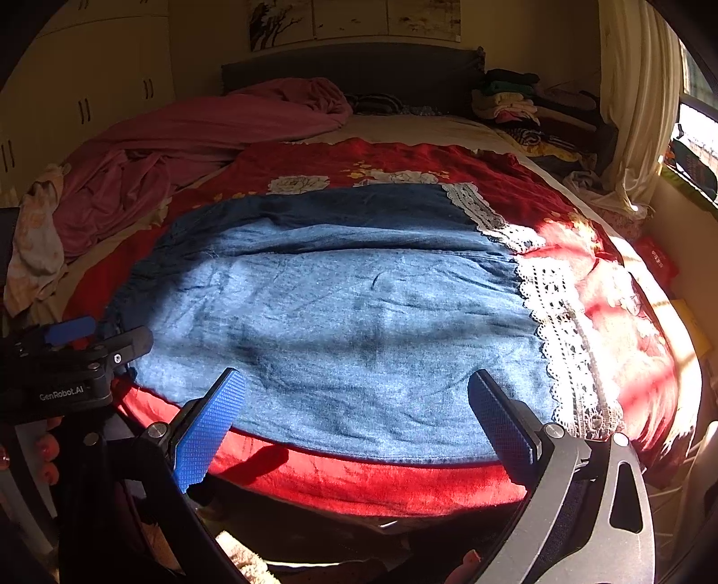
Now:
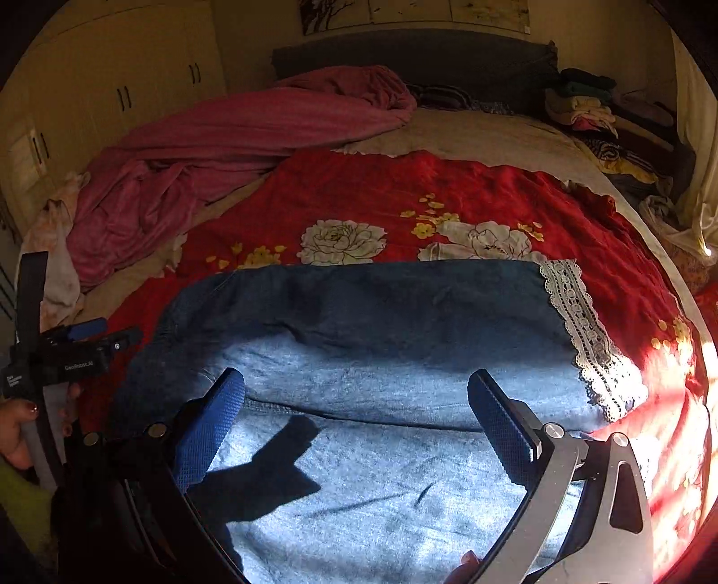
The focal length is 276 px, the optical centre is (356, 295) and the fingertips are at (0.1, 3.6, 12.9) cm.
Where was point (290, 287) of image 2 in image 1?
[265, 205]
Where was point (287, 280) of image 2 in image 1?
[262, 203]
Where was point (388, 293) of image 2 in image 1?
[331, 201]
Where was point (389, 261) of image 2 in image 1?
[332, 188]
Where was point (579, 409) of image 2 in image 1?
[481, 242]
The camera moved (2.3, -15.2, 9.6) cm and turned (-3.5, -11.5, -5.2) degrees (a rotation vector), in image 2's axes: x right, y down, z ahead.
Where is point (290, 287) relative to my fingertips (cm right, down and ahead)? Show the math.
Match in image 1: (265, 205)
Lens distortion: too large to triangulate
Estimated depth ~ 27.5 cm
Right of the camera = (x - centre x) * depth / focal length = (290 - 356) * 27.5 / 276 = -6.6 cm
Down from the camera = (y - centre y) * depth / focal length = (287 - 295) * 27.5 / 276 = -0.8 cm
From the fingertips = (right, down, depth) - fingertips = (-6.6, -0.8, 27.5) - (0.1, 3.6, 12.9) = (-6.7, -4.4, 14.6) cm
Is that point where the fingertips would close? no
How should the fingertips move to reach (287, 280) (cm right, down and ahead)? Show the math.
Match in image 1: (262, 203)
Lens distortion: too large to triangulate
Estimated depth ~ 28.3 cm
Right of the camera = (x - centre x) * depth / focal length = (287 - 356) * 28.3 / 276 = -7.1 cm
Down from the camera = (y - centre y) * depth / focal length = (280 - 295) * 28.3 / 276 = -1.5 cm
From the fingertips = (right, down, depth) - fingertips = (-7.1, -1.5, 28.3) - (0.1, 3.6, 12.9) = (-7.2, -5.1, 15.4) cm
Is that point where the fingertips would close? no
